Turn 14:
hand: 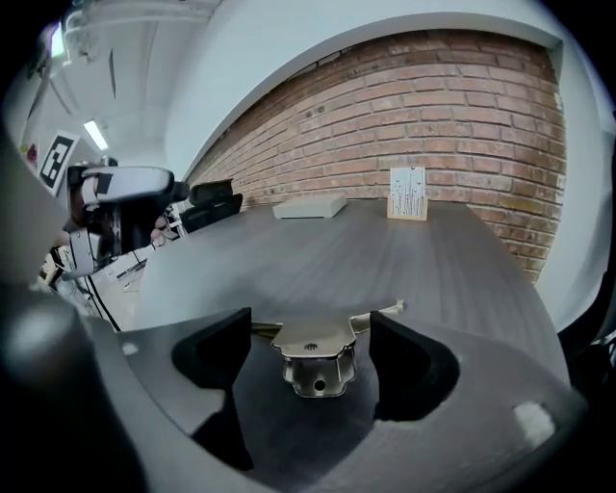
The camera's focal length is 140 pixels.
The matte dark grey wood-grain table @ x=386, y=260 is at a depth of 209 mm.
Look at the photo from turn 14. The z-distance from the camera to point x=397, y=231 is 287 mm.
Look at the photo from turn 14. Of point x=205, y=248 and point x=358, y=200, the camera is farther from point x=358, y=200.
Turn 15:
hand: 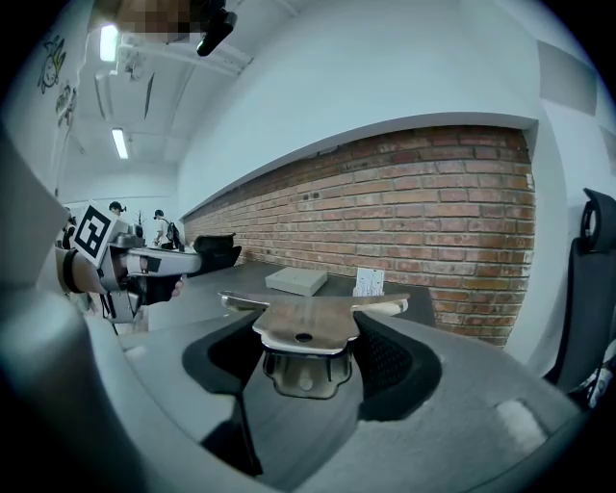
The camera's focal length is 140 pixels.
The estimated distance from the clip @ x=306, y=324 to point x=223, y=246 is 1168 mm.
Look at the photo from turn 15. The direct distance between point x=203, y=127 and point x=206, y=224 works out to 1472 mm.
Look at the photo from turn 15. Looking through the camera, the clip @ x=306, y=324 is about 93 mm away.
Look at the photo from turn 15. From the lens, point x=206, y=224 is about 2022 mm away.
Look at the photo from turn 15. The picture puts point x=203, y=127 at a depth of 1504 mm.
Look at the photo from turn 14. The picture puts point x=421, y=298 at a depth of 132 mm.
